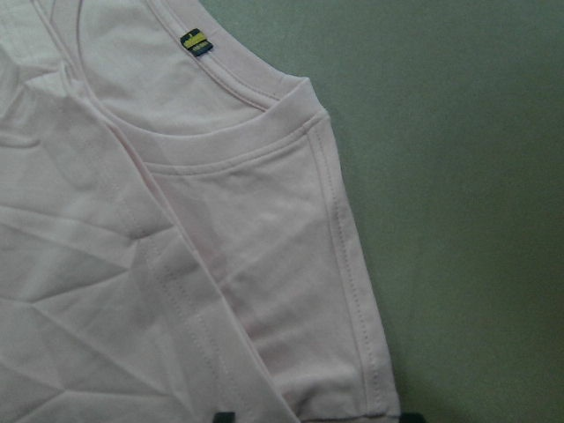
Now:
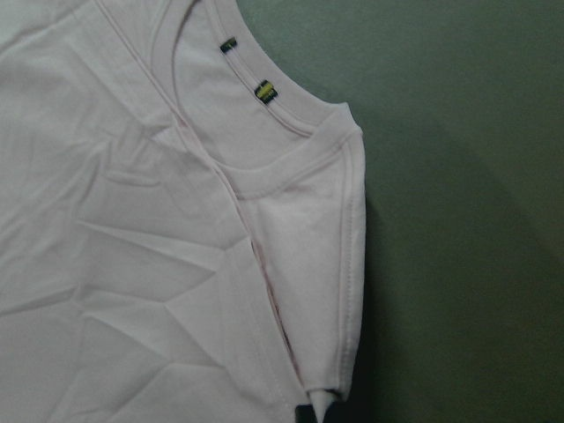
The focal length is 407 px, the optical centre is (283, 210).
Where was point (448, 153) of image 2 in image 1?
out of view
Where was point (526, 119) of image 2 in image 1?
out of view
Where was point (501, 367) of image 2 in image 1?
out of view
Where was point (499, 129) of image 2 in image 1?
out of view
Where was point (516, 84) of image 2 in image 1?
out of view
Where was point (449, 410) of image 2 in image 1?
out of view
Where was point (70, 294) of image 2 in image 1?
out of view
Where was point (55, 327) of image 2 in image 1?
out of view
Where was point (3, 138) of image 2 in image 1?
out of view
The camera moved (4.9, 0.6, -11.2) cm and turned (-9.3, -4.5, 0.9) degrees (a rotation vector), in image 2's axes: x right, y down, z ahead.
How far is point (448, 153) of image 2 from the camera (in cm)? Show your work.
Match in image 1: out of view, so can't triangulate
Depth ≈ 27.3 cm
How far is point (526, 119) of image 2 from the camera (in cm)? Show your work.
Match in image 1: out of view, so can't triangulate
Depth ≈ 26.7 cm
